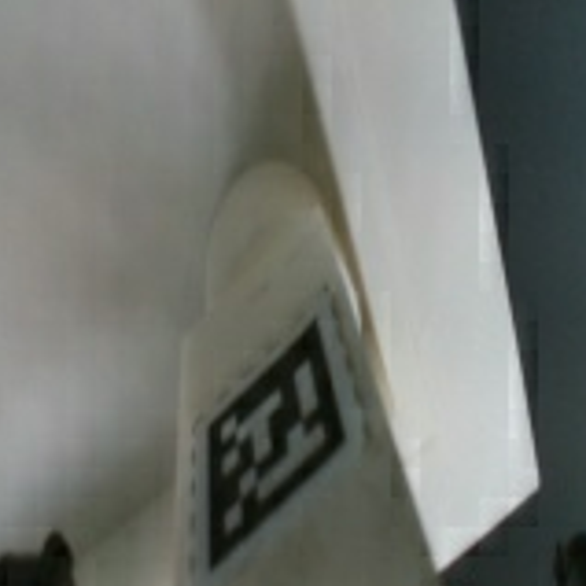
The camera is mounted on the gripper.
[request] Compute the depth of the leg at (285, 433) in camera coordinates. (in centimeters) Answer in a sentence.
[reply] Along the camera's viewing axis, the leg at (285, 433) is 7.9 centimetres out.
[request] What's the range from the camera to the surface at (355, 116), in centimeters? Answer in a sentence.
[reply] The camera's distance to the surface at (355, 116) comes out to 11.3 centimetres.
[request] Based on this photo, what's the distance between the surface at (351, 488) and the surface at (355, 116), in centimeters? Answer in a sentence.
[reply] The estimated distance from the surface at (355, 116) to the surface at (351, 488) is 5.7 centimetres.
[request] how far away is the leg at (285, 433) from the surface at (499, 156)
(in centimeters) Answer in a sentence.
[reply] The distance of the surface at (499, 156) from the leg at (285, 433) is about 9.4 centimetres.
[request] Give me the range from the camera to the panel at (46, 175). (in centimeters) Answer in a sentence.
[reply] Relative to the camera, the panel at (46, 175) sits at a depth of 13.5 centimetres.
